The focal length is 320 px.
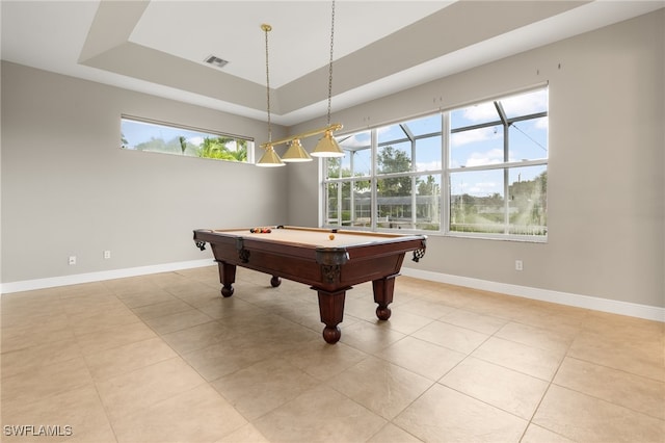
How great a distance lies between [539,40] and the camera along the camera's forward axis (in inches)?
136

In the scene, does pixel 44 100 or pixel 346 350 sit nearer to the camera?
pixel 346 350

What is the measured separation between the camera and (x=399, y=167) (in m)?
5.21

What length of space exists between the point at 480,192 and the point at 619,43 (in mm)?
1974

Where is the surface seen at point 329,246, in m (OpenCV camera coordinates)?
(-0.02, 0.18, 2.29)

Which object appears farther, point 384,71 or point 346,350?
point 384,71

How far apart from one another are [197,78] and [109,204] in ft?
7.62

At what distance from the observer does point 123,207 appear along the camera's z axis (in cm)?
487

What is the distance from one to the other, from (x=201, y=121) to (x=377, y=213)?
3.56 m

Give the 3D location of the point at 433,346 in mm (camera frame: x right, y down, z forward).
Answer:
(770, 952, 2418)

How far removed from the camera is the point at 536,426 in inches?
60.1

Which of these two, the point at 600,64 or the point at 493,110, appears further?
the point at 493,110

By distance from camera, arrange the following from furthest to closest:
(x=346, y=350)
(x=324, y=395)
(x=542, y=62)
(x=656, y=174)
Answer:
(x=542, y=62) → (x=656, y=174) → (x=346, y=350) → (x=324, y=395)

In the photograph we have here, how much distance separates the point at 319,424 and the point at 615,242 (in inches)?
134

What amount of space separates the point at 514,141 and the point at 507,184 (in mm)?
533

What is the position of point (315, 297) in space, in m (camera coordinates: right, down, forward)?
(-0.20, 0.90, 3.75)

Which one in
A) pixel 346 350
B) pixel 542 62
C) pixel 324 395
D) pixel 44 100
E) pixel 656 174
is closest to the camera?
pixel 324 395

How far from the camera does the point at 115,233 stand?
480 cm

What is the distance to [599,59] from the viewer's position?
324 centimetres

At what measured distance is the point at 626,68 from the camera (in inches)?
122

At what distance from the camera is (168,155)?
533cm

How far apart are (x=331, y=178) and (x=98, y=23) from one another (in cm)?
408

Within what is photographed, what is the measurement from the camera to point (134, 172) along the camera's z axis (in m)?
4.98
